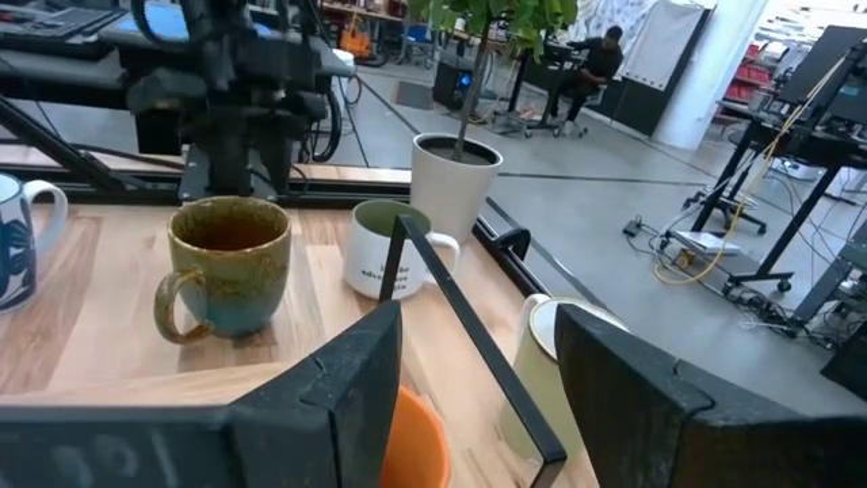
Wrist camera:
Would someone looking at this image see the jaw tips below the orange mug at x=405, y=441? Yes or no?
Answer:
no
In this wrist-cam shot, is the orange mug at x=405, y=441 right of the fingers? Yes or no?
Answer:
no
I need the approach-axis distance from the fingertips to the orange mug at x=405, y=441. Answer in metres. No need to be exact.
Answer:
approx. 0.09 metres
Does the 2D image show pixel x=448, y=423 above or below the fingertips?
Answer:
below
